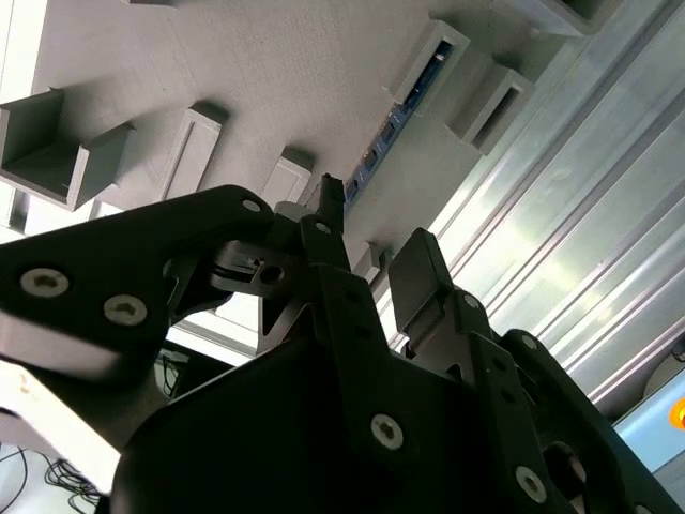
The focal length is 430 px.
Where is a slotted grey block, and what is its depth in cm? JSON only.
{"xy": [191, 152], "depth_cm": 20.2}
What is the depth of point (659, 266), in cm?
25.4
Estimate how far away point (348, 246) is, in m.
0.239
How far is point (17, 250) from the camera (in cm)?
6.8
